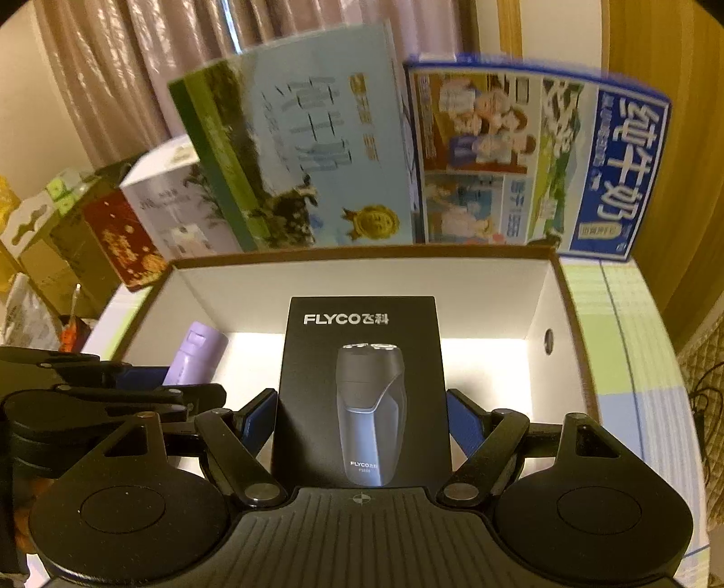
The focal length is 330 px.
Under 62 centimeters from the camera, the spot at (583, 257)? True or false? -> True
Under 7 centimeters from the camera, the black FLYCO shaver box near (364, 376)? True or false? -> False
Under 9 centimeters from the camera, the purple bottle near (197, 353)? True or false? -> False
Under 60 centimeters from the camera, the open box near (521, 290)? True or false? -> True
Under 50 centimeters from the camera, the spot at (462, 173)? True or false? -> True
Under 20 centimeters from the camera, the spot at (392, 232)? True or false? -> False
